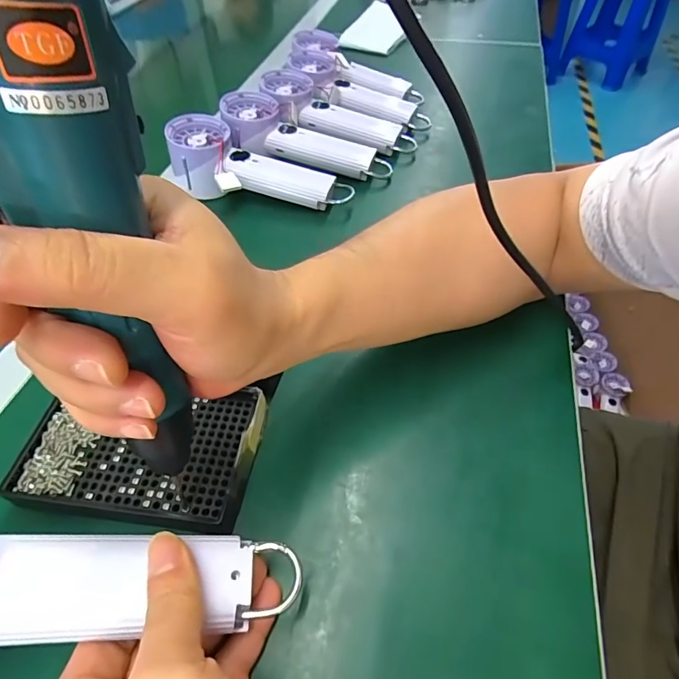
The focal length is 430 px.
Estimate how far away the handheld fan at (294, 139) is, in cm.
47.7
